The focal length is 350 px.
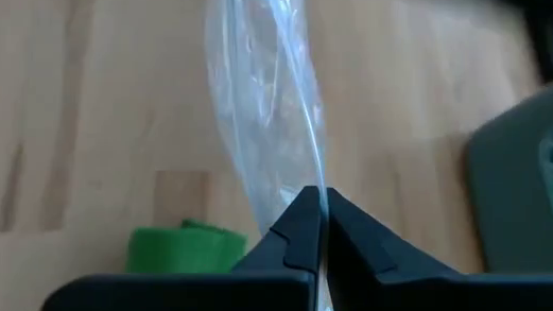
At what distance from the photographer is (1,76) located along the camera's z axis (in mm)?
192

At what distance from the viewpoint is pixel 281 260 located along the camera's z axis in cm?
6.3

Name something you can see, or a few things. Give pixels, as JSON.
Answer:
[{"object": "clear bag", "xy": [265, 109]}]

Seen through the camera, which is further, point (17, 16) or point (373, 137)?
point (373, 137)

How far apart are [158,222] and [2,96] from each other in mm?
109

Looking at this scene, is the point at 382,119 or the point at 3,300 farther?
the point at 382,119

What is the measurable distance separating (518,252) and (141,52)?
28.7 cm

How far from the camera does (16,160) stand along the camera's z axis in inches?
7.24

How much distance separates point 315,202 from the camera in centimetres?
9.2

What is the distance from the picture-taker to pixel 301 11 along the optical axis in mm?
275

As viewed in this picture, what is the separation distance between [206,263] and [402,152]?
0.586ft

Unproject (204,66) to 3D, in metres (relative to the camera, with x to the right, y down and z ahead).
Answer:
(-0.049, -0.061, 0.235)

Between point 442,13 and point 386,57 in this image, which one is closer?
point 386,57

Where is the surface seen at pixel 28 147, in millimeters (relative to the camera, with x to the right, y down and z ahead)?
(-133, -5, 188)

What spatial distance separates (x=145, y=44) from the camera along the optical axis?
22.5cm

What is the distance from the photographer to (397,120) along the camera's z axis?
0.280 meters

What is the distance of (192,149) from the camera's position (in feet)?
0.712

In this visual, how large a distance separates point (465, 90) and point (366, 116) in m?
0.123
